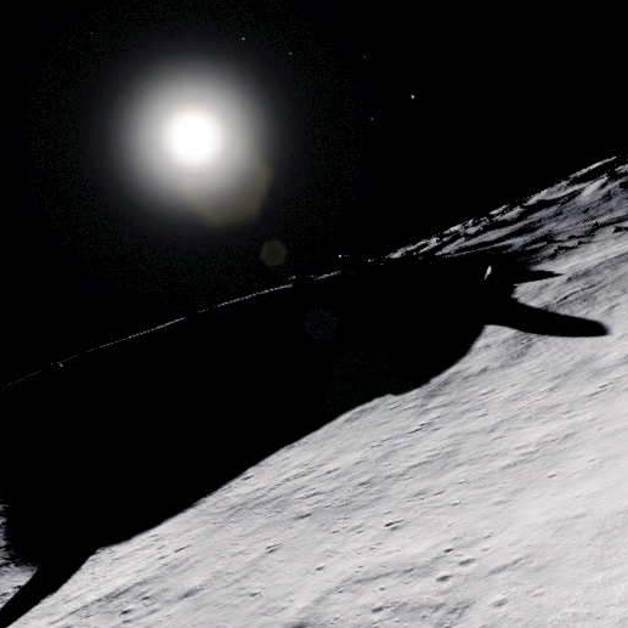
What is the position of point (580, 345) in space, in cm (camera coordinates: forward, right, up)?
(3252, 2106, -237)

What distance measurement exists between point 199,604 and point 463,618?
12011mm

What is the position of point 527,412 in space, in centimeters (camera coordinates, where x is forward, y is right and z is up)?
(2460, 1270, -579)

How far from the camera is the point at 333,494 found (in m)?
23.8

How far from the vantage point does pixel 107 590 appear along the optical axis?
81.7 ft

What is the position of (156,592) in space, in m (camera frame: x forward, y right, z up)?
(21.09, -8.35, -14.45)

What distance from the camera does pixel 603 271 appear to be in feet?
159

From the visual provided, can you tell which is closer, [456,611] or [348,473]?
[456,611]

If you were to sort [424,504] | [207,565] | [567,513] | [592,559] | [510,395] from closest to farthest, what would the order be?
[592,559]
[567,513]
[424,504]
[207,565]
[510,395]

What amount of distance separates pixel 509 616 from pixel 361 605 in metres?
4.89

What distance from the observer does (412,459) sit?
2441 cm

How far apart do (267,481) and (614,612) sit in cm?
2590

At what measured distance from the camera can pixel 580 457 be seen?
17074mm

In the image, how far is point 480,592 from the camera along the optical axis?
477 inches

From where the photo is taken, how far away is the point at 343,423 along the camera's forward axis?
3852cm

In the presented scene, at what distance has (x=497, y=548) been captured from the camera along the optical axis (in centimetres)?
1371

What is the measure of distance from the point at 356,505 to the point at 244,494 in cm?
1362

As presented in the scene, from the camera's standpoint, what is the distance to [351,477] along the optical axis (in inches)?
995

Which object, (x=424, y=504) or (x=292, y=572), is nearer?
(x=292, y=572)

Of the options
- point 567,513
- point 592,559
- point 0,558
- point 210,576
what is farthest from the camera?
point 0,558

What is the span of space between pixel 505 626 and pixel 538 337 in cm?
3404

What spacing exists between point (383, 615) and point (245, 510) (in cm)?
1696
